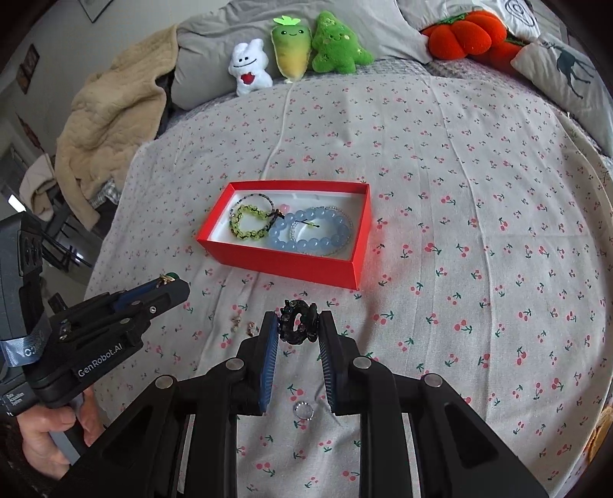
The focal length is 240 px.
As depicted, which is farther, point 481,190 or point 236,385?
point 481,190

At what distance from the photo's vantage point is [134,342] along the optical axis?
104mm

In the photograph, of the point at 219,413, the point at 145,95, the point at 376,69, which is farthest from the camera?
the point at 145,95

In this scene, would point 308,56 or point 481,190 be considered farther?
point 308,56

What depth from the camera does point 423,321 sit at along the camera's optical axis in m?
0.186

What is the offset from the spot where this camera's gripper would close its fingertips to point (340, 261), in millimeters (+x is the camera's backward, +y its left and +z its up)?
(-59, -32, 34)

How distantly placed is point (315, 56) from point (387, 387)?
0.729 m

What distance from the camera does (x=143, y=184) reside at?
55.9 centimetres

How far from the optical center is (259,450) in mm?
162

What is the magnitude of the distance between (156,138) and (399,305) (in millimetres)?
983

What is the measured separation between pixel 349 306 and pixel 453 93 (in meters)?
0.456

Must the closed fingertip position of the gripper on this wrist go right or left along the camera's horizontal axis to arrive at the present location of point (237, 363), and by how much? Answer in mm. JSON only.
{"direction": "left", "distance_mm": 23}

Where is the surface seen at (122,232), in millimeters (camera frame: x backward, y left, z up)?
(-480, 458, 67)

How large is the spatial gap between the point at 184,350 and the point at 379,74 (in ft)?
1.998

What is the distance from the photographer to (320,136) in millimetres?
359

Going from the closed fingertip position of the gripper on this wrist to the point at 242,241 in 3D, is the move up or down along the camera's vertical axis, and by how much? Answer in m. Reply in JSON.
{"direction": "up", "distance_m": 0.056}

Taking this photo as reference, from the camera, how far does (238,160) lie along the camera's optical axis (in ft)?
1.293

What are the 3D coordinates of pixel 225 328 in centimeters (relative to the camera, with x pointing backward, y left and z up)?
(-24.9, 8.4, -7.9)

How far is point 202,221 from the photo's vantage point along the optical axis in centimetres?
34.0

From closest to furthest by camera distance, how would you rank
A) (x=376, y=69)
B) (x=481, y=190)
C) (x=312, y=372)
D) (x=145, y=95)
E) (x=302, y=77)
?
(x=312, y=372) → (x=481, y=190) → (x=376, y=69) → (x=302, y=77) → (x=145, y=95)

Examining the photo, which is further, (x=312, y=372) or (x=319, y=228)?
(x=319, y=228)

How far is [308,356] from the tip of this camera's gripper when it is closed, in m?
0.097

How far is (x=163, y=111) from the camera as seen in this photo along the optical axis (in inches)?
27.62

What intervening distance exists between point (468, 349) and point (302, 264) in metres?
0.176

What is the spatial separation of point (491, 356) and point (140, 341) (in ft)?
0.900

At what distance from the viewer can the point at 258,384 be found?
6.9 cm

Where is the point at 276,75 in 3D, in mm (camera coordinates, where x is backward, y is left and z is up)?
(-536, 69, 539)
